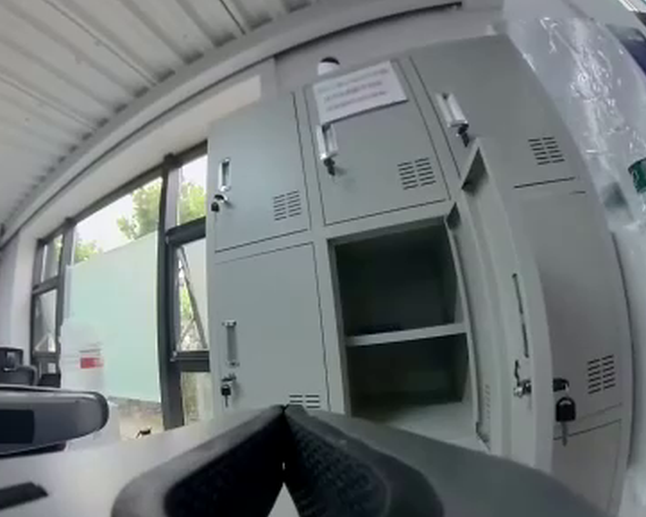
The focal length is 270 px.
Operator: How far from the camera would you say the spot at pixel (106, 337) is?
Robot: I'd say 168.5 centimeters.
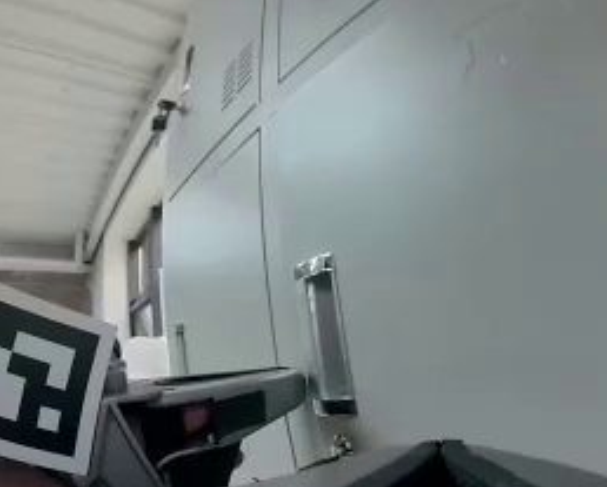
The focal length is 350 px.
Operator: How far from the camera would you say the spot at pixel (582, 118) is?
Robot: I'd say 11.4 centimeters.
